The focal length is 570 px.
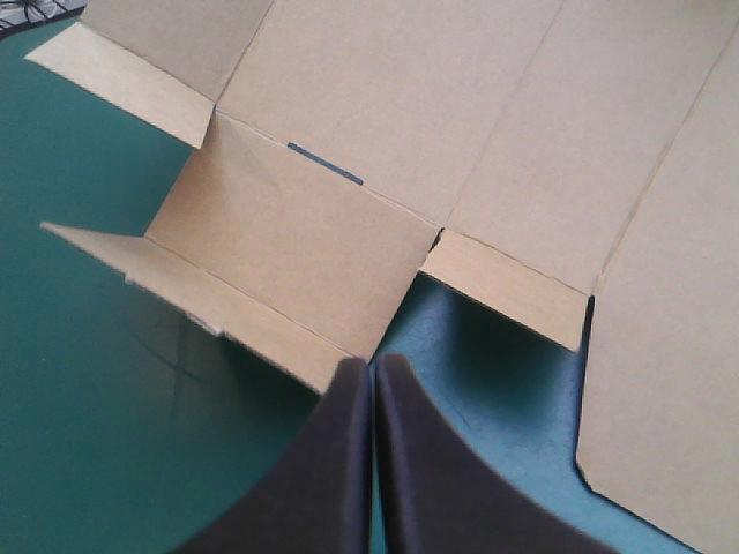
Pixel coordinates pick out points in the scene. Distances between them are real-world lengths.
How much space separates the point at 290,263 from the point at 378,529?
0.172m

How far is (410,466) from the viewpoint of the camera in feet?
0.250

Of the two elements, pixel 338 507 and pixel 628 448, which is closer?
pixel 338 507

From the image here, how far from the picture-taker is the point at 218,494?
1.118ft

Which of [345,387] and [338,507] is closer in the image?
[338,507]

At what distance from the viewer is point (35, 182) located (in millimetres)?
502

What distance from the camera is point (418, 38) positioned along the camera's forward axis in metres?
0.377

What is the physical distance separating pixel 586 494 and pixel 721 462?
75 mm

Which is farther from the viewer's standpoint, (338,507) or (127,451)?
(127,451)

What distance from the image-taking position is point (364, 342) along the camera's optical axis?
38.5cm

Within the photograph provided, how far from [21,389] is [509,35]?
406mm

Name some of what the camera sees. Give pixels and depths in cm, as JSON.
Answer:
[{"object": "dark slit", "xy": [325, 163], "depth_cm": 38.7}]

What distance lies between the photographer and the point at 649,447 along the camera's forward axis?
1.058 ft

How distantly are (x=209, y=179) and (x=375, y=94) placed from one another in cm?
12.7

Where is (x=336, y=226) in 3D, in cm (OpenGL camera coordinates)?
(-1.9, 1.5, -38.8)

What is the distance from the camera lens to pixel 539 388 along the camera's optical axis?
0.349m

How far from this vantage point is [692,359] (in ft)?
1.129

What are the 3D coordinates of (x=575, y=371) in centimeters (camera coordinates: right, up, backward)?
(12.9, -7.5, -35.1)
